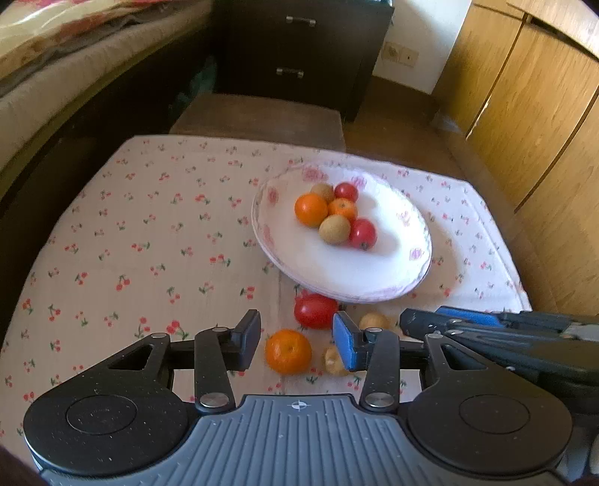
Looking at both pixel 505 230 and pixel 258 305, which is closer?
pixel 258 305

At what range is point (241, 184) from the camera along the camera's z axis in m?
0.322

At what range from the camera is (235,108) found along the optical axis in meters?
0.432

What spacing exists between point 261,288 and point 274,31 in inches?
33.92

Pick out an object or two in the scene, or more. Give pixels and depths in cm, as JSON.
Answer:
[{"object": "bench", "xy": [131, 232], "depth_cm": 24.6}, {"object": "plate", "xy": [373, 276], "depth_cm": 26.2}]

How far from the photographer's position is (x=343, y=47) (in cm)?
72.9

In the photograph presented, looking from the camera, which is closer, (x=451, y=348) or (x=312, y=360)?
(x=451, y=348)

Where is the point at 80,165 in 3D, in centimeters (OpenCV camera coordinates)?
(-28.8, -11.6, 27.3)

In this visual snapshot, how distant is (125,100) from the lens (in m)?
0.350

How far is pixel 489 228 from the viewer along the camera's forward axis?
1.175 feet

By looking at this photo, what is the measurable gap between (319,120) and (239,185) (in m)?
0.226

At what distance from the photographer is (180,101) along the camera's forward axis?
0.616m

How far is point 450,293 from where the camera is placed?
27.4 centimetres

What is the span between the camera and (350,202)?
292mm

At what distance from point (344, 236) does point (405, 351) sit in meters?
0.182

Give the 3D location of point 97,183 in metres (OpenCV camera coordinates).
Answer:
(-0.251, -0.087, 0.275)

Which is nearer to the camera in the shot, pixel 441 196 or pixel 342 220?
pixel 342 220

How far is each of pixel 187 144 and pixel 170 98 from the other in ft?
1.073
